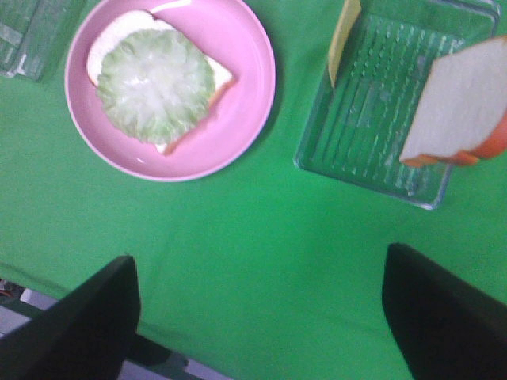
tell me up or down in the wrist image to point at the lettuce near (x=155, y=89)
The gripper should go up.
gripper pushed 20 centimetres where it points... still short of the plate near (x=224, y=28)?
yes
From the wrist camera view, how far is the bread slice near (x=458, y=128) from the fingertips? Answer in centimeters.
Distance is 25.5 centimetres.
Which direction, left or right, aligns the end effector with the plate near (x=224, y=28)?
Left, as far as I can tell.
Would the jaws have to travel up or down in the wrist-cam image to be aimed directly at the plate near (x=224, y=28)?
Up.
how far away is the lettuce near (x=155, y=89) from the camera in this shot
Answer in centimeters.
I'd say 39.2 centimetres.
